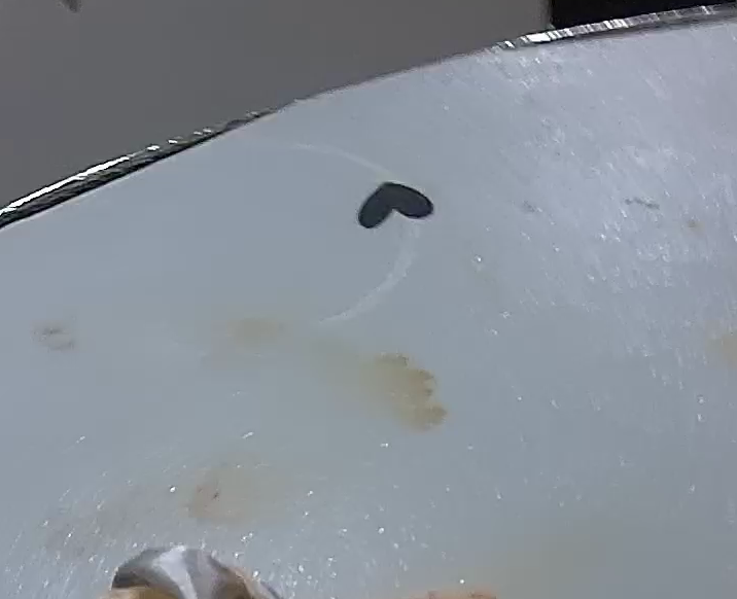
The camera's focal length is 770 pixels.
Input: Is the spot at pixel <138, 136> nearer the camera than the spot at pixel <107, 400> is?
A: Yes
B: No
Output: B
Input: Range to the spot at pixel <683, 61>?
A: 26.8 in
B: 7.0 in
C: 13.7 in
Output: C
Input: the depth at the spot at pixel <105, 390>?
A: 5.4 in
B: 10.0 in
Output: B
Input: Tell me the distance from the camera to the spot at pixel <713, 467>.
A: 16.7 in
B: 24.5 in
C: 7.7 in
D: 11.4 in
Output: C
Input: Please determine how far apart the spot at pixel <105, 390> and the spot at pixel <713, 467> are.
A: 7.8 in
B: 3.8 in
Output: A
